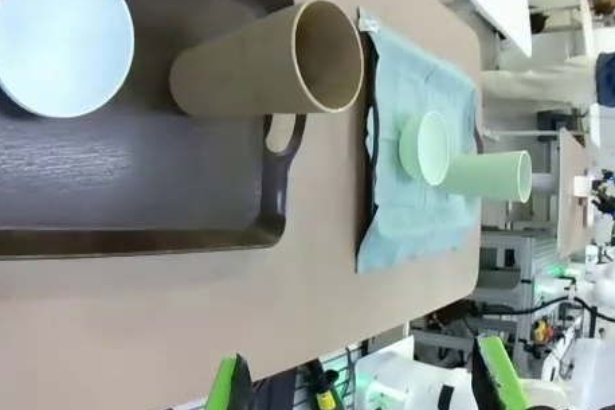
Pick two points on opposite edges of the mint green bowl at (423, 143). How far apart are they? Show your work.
True size ≈ 11.0 cm
Edges: (424, 113), (424, 182)
Size in pixels = 182 − 113 = 69 px
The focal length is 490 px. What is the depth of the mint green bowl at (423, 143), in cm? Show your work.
Depth = focal length × true size ÷ size in pixels = 490 × 11.0 ÷ 69 = 78.1 cm
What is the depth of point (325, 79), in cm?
40.5
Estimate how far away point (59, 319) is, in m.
0.361
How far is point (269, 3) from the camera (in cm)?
55.3
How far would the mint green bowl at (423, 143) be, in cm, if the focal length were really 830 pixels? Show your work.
Depth = focal length × true size ÷ size in pixels = 830 × 11.0 ÷ 69 = 132.3 cm
